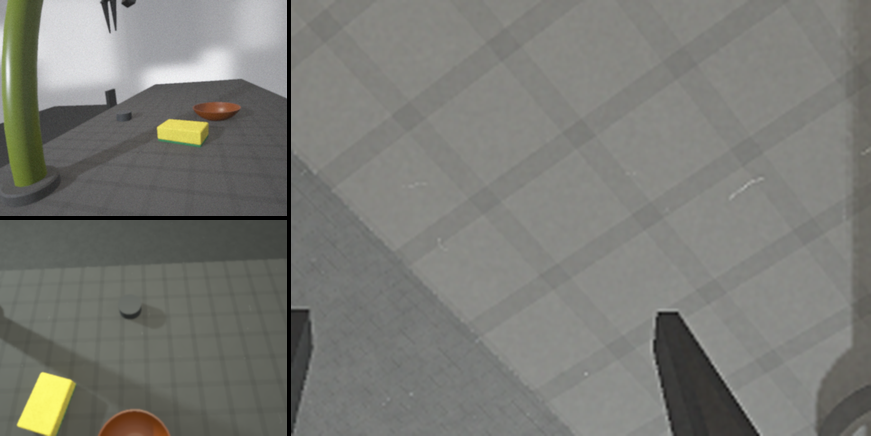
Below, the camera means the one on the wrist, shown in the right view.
the camera and point x=705, y=41 less than 70 centimeters apart? (yes/no)
Yes
the camera and point x=573, y=201 less than 100 centimeters apart? (yes/no)
Yes
the camera and point x=515, y=18 less than 80 centimeters apart? (yes/no)
Yes
the camera and point x=538, y=381 less than 29 centimeters apart? (yes/no)
No
the camera and point x=398, y=33 less than 27 centimeters apart? (yes/no)
No
the camera and point x=829, y=353 less than 40 centimeters apart? (yes/no)
No
Taking 240 centimeters as the threshold, is point x=419, y=417 beyond it from the camera? (yes/no)
No
